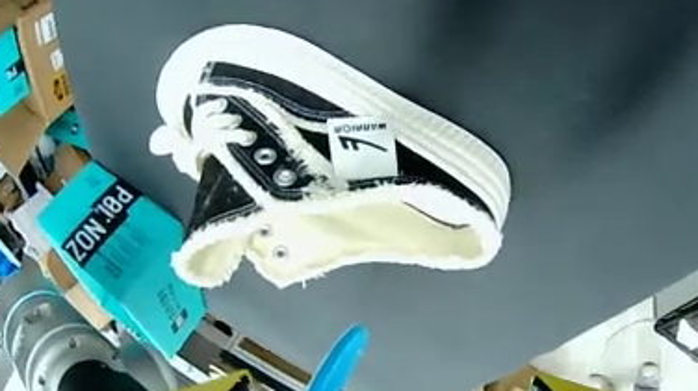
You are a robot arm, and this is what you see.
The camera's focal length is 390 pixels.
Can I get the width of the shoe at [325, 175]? Around 13.5 cm across.
